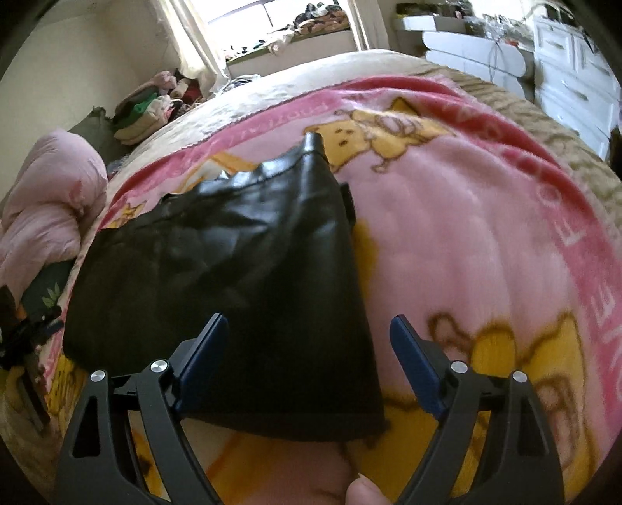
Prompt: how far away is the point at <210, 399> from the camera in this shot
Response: Approximately 4.5 in.

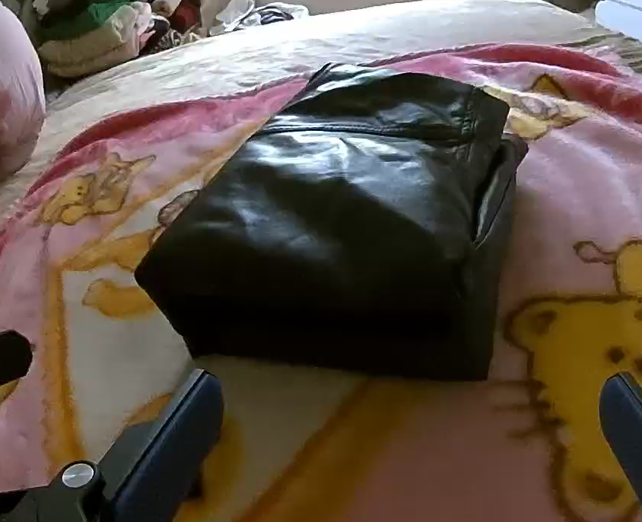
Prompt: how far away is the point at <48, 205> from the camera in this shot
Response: Approximately 24.7 in.

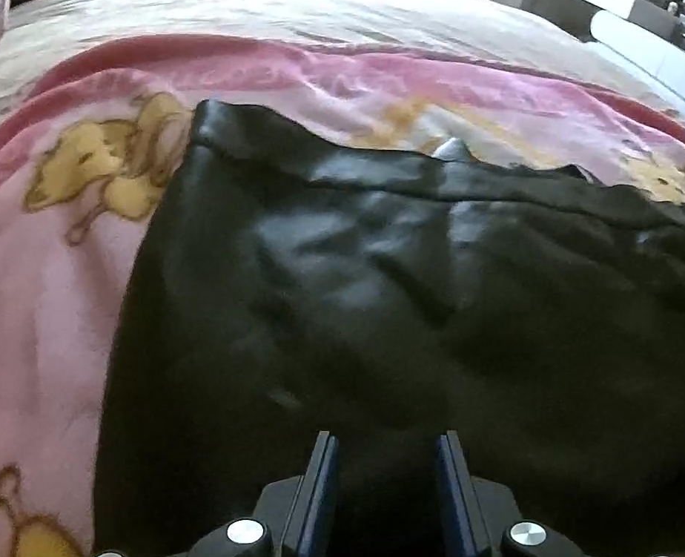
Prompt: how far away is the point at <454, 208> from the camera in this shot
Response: Approximately 9.2 in.

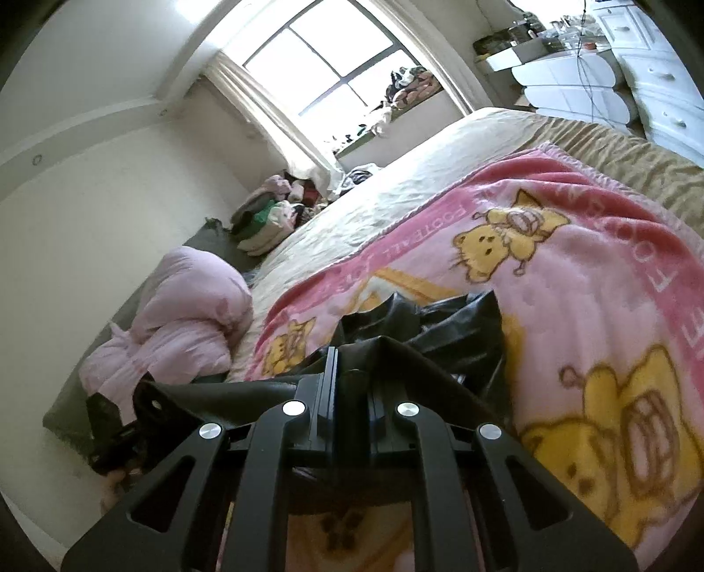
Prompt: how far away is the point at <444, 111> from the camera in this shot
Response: Approximately 83.5 in.

